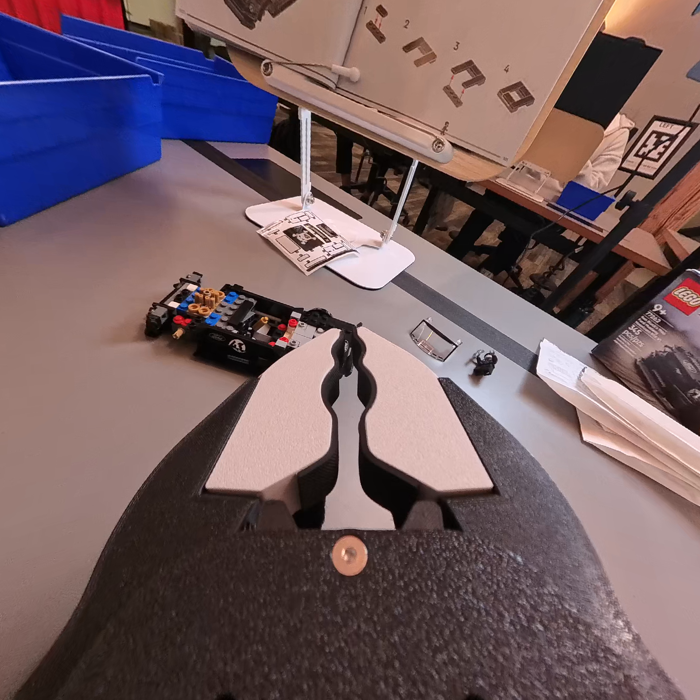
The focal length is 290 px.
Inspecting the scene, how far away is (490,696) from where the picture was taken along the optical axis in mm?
37

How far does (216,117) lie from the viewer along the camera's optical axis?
0.54 m

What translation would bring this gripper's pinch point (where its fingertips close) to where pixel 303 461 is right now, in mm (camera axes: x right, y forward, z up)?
(-11, -75, -35)

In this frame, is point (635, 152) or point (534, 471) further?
point (635, 152)

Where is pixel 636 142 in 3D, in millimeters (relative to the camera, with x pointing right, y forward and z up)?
(1909, 1960, 1383)

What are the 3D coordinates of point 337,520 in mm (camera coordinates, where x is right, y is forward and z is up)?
(-8, 178, -103)

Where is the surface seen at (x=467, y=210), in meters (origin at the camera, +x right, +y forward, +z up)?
(1.363, 3.394, 1.612)

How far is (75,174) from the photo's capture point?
31.0 cm

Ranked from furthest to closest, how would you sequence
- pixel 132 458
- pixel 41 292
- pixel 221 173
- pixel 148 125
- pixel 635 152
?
pixel 635 152 > pixel 221 173 > pixel 148 125 > pixel 41 292 > pixel 132 458

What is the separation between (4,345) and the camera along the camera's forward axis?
0.625 feet

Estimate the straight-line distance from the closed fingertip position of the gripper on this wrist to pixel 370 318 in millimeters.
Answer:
187

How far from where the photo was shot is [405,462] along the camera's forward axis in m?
0.07

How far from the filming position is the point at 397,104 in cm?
28.2

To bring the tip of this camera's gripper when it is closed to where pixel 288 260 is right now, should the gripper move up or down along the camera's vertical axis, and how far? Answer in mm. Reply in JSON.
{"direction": "up", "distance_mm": 101}

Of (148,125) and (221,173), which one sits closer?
(148,125)

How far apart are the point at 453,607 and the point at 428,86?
366 mm

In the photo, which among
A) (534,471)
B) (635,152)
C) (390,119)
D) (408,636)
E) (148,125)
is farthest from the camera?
(635,152)

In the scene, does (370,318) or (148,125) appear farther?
(148,125)

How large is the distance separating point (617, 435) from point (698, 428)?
0.12 m

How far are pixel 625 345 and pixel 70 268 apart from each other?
0.61 meters

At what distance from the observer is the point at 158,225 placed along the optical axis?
0.33m

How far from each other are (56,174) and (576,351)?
64.6 centimetres

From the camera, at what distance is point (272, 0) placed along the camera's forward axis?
0.27 meters

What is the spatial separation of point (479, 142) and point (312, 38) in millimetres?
182

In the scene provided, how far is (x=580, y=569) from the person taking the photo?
0.05 m

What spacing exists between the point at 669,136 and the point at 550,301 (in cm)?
230.6

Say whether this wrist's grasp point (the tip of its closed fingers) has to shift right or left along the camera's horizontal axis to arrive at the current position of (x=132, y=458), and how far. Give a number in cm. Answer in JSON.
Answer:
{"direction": "left", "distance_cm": 12.4}
